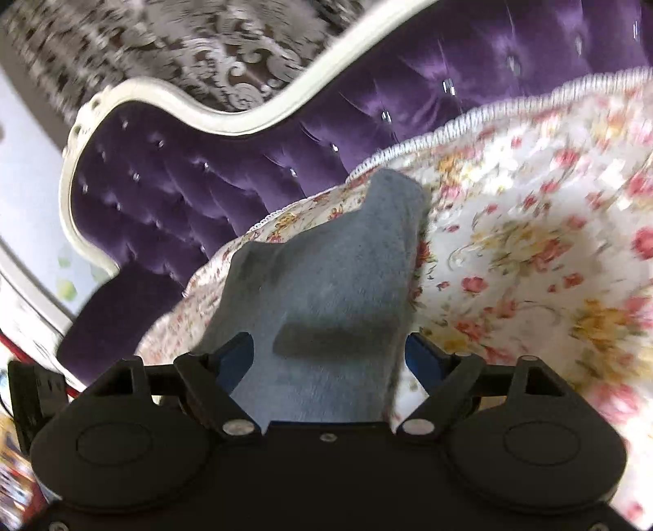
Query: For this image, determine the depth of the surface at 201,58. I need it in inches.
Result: Approx. 15.7 inches
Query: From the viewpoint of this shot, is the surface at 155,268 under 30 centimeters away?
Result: No
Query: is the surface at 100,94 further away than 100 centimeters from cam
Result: No
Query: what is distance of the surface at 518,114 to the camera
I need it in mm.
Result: Approx. 229 millimeters
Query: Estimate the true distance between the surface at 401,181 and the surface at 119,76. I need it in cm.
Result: Approx. 69.7 centimeters
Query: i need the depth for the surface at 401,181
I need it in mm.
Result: Approx. 221 millimeters
